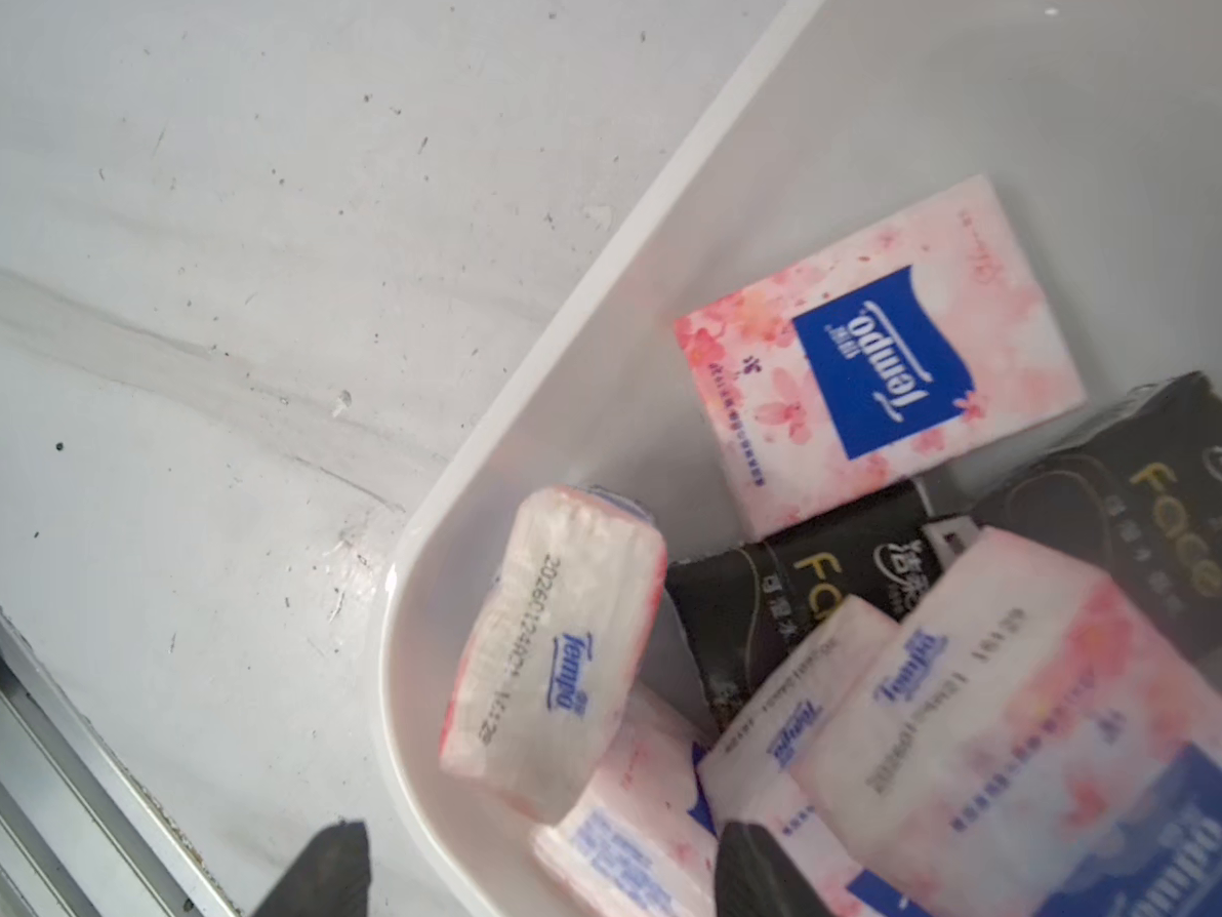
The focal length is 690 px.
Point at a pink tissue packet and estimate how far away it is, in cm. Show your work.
Position in the image: (887, 356)
Edges: (712, 422), (1039, 286)
Size in pixels = sqrt((1039 - 712)^2 + (422 - 286)^2) = 354 px
Physical size ≈ 7.4 cm
Distance from the camera = focal length * physical size / size in pixels = 690 * 7.4 / 354 = 14.4 cm
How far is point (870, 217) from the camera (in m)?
0.179
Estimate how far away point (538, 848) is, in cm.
14.5
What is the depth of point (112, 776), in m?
0.230
